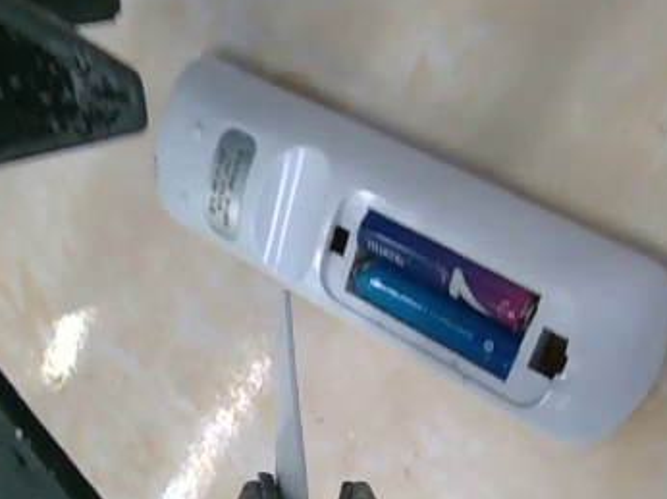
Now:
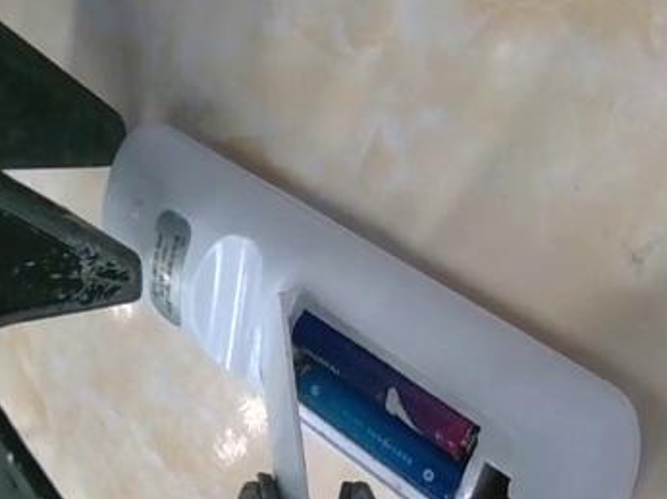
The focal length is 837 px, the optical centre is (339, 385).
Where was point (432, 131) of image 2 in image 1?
[476, 43]
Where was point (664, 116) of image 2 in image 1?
out of view
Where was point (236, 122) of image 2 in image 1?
[283, 59]
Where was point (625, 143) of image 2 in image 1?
[651, 31]
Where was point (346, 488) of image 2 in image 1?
on the gripper
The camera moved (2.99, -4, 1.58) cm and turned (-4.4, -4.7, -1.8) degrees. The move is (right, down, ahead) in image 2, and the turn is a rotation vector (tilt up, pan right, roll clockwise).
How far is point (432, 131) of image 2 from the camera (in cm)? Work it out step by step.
Same point in image 1: (476, 43)
Lens distortion: small
Without the rotation = (476, 43) rotated by (4.4, 4.7, 1.8) degrees = (566, -36)
Shift in y = -36 - 131 = -167 px
Pixels from centre = -36 - 385 = -421 px
Depth = (focal length × move down - pixels from centre × move ahead) / shift = (837 × (-4) - (-421) × 1.58) / (-167) = (-3348 - (-665.18)) / (-167) = -2682.82 / (-167) = 16.1 cm
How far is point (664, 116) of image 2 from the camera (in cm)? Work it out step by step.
Same point in image 1: out of view, so can't triangulate
Depth ≈ 13.0 cm
